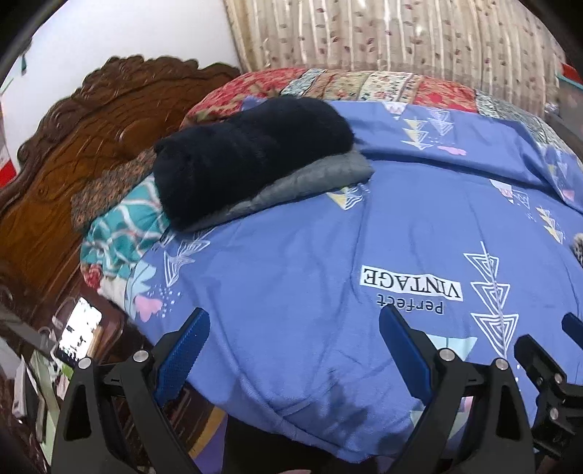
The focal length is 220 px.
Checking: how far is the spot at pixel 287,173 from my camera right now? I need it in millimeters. Depth: 470 mm.
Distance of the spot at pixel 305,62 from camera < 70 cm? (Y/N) N
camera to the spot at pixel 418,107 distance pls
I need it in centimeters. Estimated at 50.0 cm.
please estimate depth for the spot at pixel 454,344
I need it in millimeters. I'd estimate 215 mm.
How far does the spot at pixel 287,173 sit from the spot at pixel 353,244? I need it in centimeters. ~22.2 cm
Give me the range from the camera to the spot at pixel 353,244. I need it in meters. Somewhere near 0.359 m.
